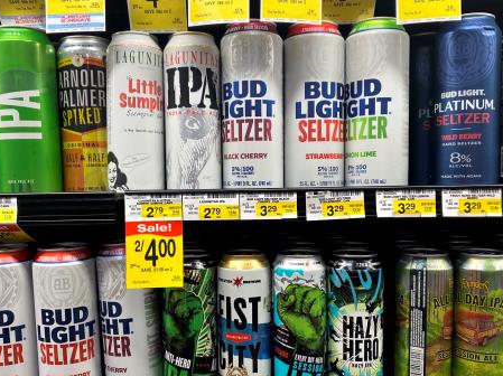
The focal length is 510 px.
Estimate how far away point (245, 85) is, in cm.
59.0
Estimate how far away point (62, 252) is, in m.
0.590
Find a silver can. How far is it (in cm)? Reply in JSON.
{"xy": [193, 112], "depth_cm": 59.8}
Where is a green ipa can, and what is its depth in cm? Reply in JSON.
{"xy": [25, 111], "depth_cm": 58.9}
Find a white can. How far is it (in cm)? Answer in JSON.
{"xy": [252, 106], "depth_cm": 58.8}
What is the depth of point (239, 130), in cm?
59.1
